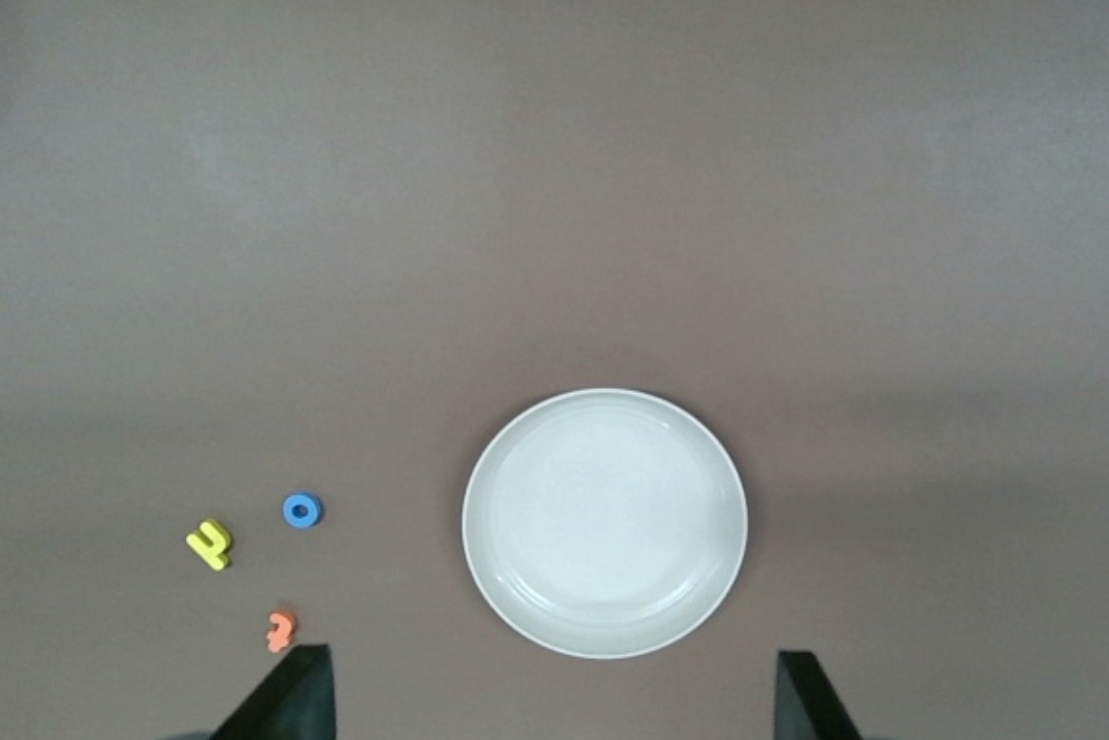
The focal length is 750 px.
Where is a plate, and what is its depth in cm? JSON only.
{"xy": [603, 505], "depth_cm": 54.0}
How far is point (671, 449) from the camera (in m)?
0.531
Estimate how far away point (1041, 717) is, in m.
0.574
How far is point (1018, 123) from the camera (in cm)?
49.7
